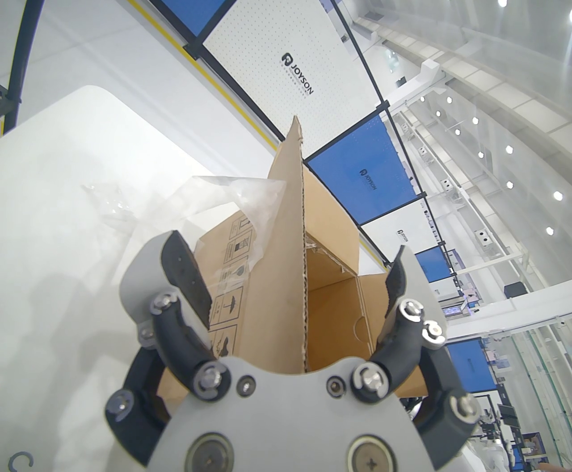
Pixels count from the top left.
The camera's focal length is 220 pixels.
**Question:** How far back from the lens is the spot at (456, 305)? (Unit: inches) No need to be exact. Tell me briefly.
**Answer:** From where the picture was taken, the spot at (456, 305) is about 172 in away.

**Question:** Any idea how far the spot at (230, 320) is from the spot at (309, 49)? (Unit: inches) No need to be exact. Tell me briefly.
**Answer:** Measured point to point, the spot at (230, 320) and the spot at (309, 49) are 90 in apart.

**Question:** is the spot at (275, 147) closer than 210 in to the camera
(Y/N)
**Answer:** Y.

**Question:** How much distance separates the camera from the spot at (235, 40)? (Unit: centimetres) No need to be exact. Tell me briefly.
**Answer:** The spot at (235, 40) lies at roughly 169 cm from the camera.

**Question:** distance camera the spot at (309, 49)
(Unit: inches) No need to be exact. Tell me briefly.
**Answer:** In this image, the depth of the spot at (309, 49) is roughly 68 in.

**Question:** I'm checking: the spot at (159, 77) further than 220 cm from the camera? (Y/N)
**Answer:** N.

